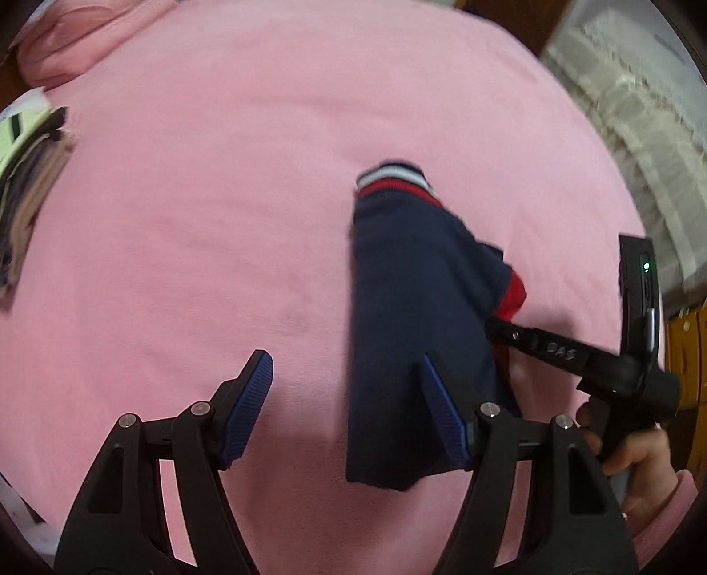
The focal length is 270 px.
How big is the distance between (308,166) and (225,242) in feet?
0.371

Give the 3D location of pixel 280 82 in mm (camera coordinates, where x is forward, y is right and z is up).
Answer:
(305, -105, 298)

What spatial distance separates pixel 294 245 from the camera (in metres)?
0.227

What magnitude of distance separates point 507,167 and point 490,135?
0.061 metres

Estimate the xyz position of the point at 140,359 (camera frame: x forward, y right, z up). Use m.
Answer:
(0.180, -0.187, -0.064)

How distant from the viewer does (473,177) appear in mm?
278

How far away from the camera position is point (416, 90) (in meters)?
0.327

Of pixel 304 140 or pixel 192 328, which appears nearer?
pixel 192 328

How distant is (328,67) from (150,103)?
12.29 inches

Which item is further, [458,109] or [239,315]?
[458,109]

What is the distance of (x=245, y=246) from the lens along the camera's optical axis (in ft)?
0.731

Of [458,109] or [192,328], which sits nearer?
[192,328]

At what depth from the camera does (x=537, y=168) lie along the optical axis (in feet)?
0.999

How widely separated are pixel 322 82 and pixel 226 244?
280 mm

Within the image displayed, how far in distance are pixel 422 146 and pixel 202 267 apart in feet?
0.878

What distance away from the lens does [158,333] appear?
0.624 feet

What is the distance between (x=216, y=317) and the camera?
0.201m

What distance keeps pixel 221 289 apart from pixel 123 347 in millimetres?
118

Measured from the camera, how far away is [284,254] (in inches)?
8.80

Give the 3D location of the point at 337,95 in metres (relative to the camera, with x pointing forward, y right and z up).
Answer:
(0.302, -0.020, 0.258)

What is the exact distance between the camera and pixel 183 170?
0.798 feet
